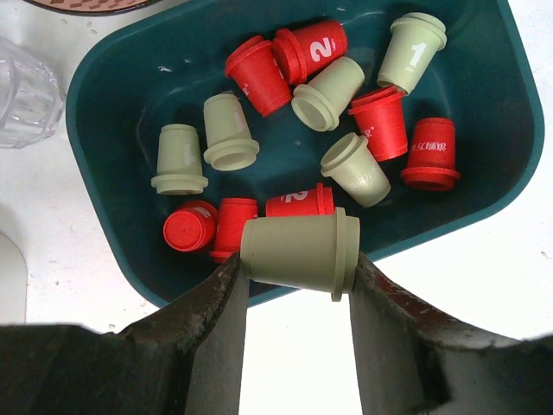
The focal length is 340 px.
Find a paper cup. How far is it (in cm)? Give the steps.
Location: (309, 252)
Opposite edges: (242, 238), (357, 257)
Size in the image = √((357 − 242)² + (257 − 238)²) = 117 px
Real size ≈ 4.5 cm
Depth = focal length × real size / size in the image = 340 × 4.5 / 117 = 13.1 cm
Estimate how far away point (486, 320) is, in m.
0.25
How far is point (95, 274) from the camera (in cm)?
25.1
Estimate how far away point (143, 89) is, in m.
0.22
